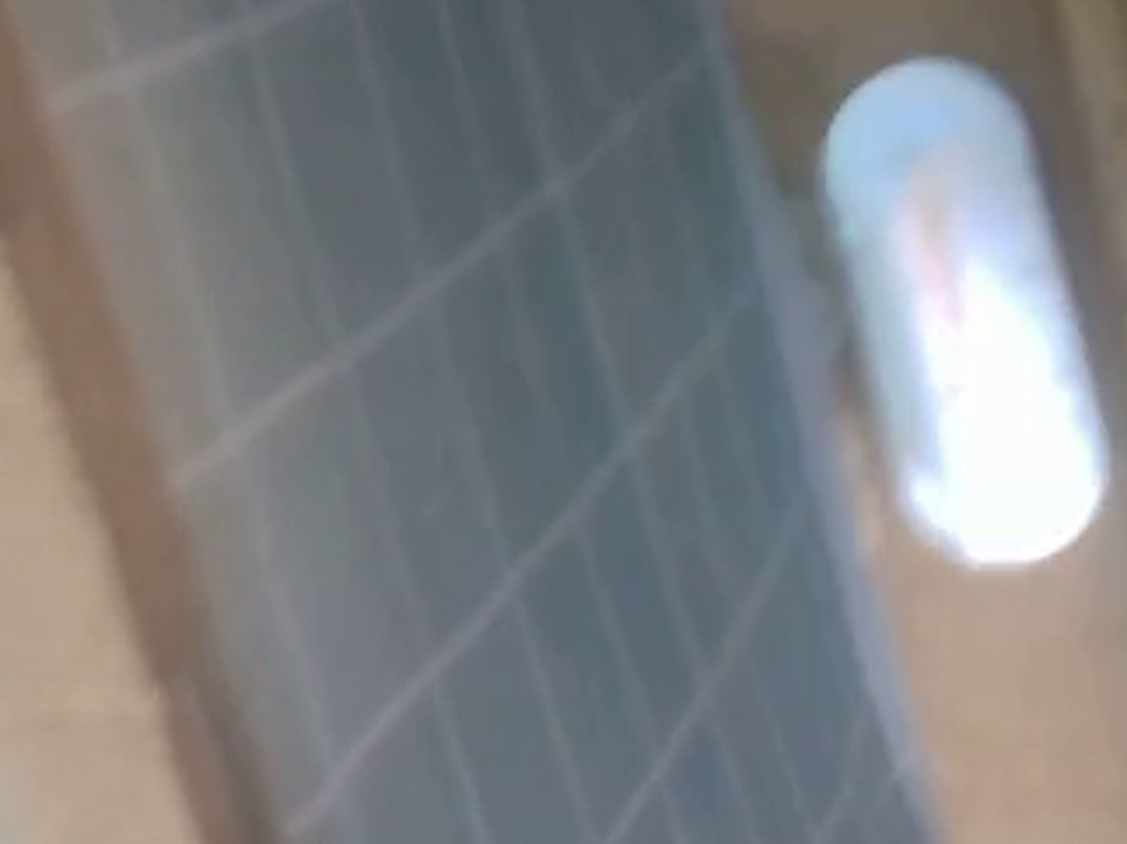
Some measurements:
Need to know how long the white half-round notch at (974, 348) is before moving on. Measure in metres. 0.040
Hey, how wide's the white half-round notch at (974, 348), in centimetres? 1.7
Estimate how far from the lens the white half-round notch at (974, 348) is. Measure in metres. 0.161
